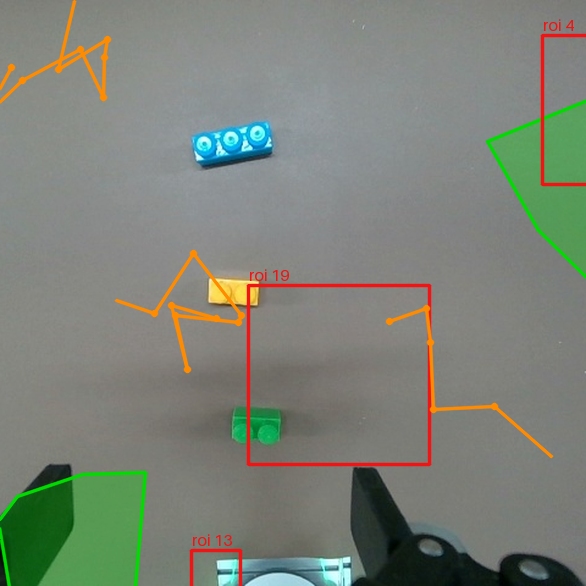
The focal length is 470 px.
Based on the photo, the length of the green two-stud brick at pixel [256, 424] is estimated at 0.064 m.
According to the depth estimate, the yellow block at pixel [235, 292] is 0.595 m from the camera.
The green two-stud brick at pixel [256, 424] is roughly 0.043 m across.
